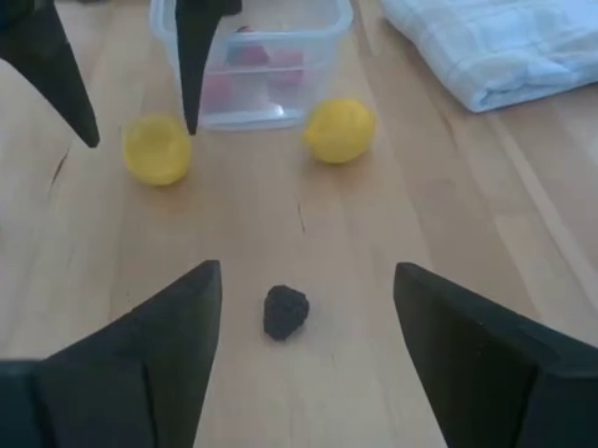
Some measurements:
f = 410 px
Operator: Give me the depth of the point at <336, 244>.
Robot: Maybe 0.248 m.
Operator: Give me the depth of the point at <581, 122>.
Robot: Maybe 0.328 m.
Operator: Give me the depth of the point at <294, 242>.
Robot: Maybe 0.247 m.
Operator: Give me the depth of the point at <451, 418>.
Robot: Maybe 0.081 m.
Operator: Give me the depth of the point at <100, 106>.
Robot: Maybe 0.313 m.
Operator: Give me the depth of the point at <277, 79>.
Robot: Maybe 0.261 m.
